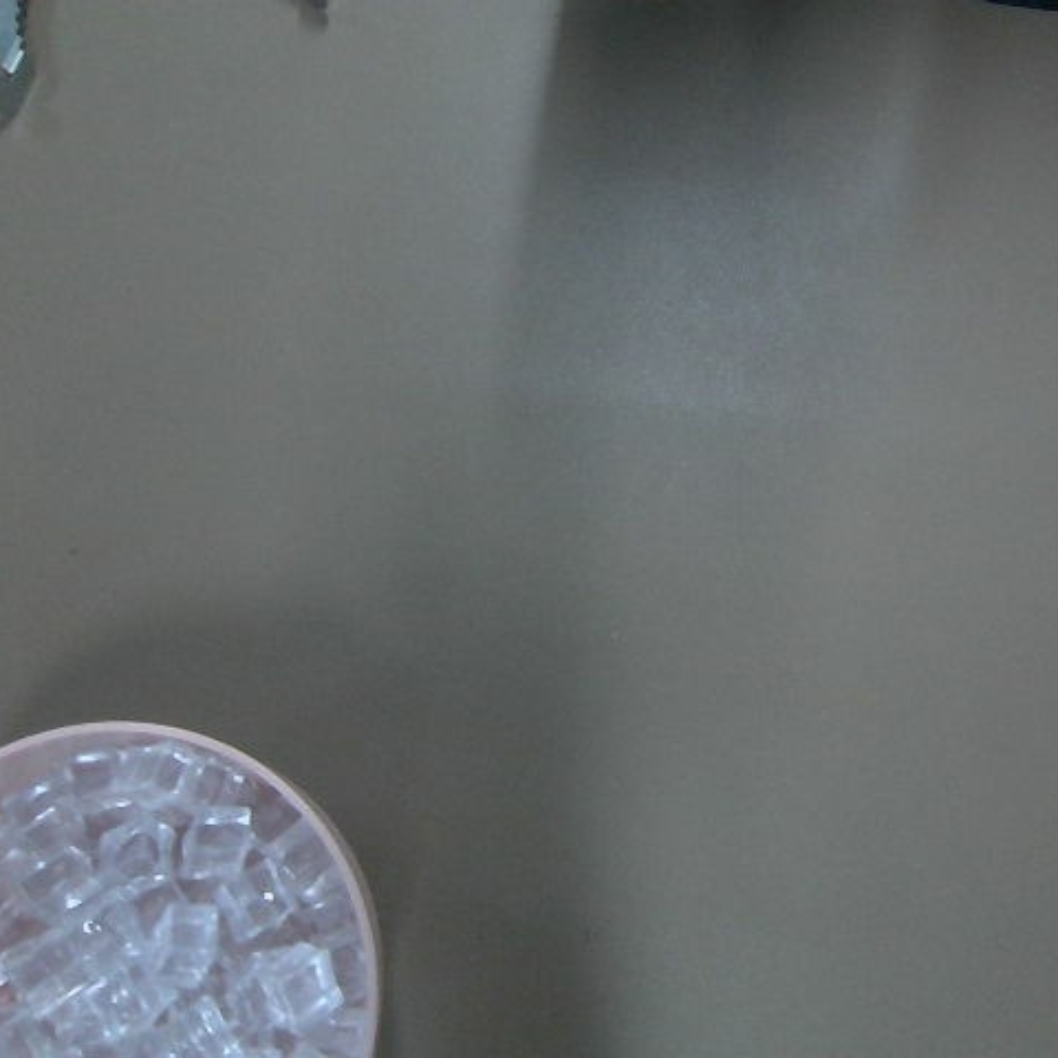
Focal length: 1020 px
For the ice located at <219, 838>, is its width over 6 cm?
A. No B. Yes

A

